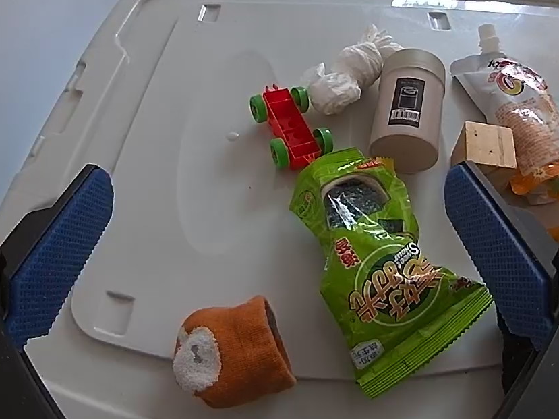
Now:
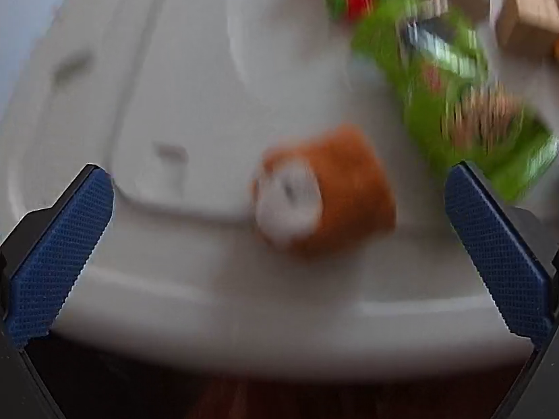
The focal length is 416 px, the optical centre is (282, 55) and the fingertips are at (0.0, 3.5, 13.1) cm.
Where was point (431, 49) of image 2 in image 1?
[355, 217]
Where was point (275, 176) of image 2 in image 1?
[189, 337]
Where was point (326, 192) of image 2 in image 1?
[224, 358]
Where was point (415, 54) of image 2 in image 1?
[337, 223]
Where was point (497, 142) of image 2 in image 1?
[408, 310]
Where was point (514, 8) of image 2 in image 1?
[464, 151]
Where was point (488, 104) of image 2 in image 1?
[401, 277]
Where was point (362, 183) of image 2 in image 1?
[255, 354]
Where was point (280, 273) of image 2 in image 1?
[200, 409]
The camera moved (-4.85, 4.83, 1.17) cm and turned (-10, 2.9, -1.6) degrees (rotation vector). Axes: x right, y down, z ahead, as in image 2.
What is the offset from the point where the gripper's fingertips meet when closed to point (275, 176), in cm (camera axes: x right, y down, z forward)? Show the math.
Same point in image 1: (189, 337)
Lens distortion: too large to triangulate
Estimated depth ≈ 14.7 cm
Right of the camera = (x - centre x) * depth / focal length = (275 - 282) * 14.7 / 416 = -0.2 cm
Down from the camera = (y - centre y) * depth / focal length = (176 - 55) * 14.7 / 416 = 4.3 cm
From the fingertips = (right, down, depth) - fingertips = (-0.2, 4.3, 14.7) - (0.0, 3.5, 13.1) = (-0.2, 0.8, 1.6) cm
Is that point where the fingertips would close? maybe
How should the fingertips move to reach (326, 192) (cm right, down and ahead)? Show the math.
Same point in image 1: (224, 358)
Lens distortion: too large to triangulate
Estimated depth ≈ 13.7 cm
Right of the camera ≈ 1.5 cm
Down from the camera ≈ 4.7 cm
From the fingertips = (right, down, depth) - fingertips = (1.5, 4.7, 13.7) - (0.0, 3.5, 13.1) = (1.5, 1.2, 0.6) cm
Is that point where the fingertips would close? maybe
